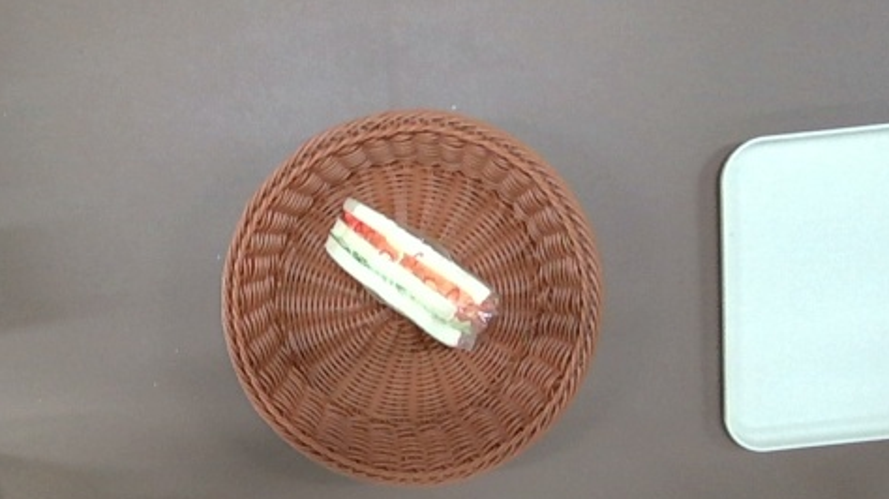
(1) Is the sandwich or the basket near <319, 368> wider in reality?
Solution: The basket
(2) which way does the basket near <319, 368> move in the image to get to the sandwich, up or down?
Solution: Up
